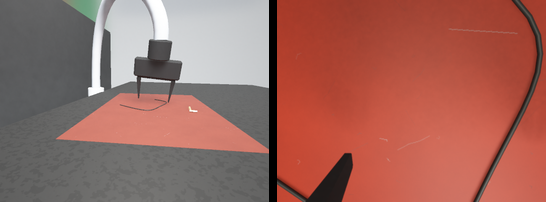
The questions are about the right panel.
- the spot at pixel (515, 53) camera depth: 0.124 metres
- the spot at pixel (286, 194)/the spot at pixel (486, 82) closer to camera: the spot at pixel (486, 82)
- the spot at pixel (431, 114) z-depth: 0.134 metres
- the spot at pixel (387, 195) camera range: 0.146 metres
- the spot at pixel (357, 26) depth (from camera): 0.129 metres
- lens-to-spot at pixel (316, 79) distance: 0.136 metres
